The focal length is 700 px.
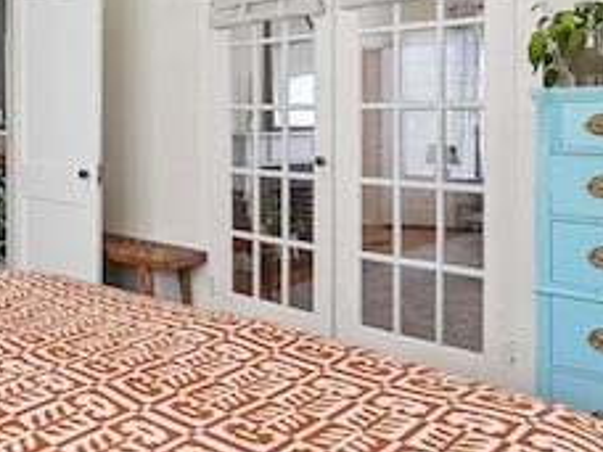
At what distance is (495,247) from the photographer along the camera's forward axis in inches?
115

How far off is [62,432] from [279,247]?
7.86ft

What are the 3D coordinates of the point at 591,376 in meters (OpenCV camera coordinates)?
(0.80, 0.41, 2.36)

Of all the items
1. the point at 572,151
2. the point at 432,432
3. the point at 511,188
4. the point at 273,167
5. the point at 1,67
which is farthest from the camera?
the point at 1,67

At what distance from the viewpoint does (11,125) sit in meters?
3.97

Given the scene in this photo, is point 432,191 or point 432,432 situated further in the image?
point 432,191

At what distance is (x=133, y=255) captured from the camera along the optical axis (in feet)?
12.0

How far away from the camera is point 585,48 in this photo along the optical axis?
7.92 feet

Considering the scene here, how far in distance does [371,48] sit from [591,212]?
1218mm

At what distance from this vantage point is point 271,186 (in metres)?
3.52

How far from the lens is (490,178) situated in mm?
2902

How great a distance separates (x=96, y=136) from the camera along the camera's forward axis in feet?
11.7

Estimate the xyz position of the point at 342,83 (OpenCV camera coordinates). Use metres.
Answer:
(0.16, -0.66, 3.22)

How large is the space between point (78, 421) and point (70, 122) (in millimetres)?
2783

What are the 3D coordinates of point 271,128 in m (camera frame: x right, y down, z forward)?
(-0.17, -0.50, 3.48)

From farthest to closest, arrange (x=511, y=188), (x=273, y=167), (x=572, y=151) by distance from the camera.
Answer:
1. (x=273, y=167)
2. (x=511, y=188)
3. (x=572, y=151)

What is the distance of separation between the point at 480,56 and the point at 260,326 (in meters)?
1.59

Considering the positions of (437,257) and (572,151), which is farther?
(437,257)

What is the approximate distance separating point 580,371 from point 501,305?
0.59 metres

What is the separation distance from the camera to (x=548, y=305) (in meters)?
2.40

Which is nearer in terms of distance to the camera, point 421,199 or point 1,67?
point 421,199

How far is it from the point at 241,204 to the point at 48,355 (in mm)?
2190

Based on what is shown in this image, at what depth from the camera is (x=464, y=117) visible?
116 inches
